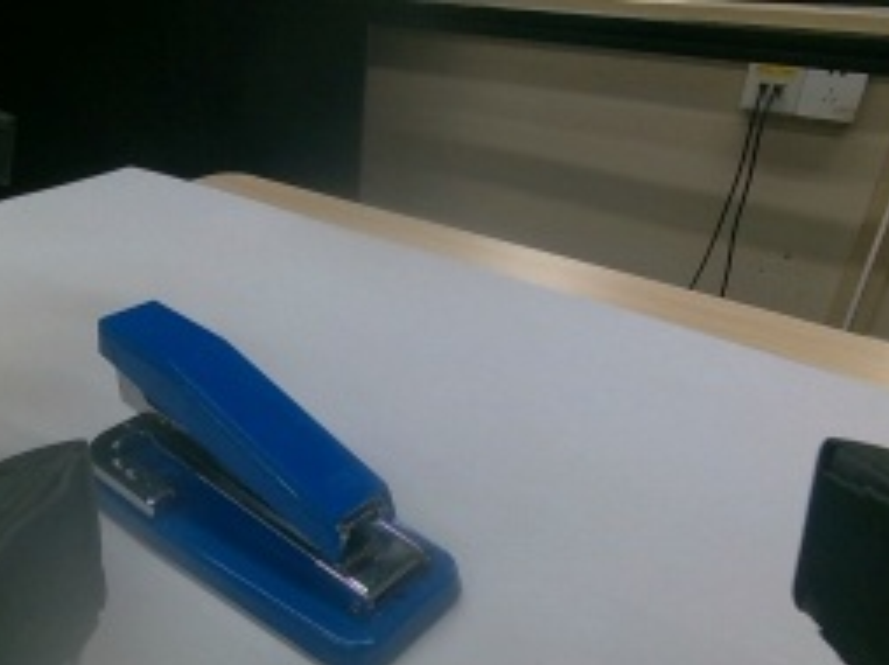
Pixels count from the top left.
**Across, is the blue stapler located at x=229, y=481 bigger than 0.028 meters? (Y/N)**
Y

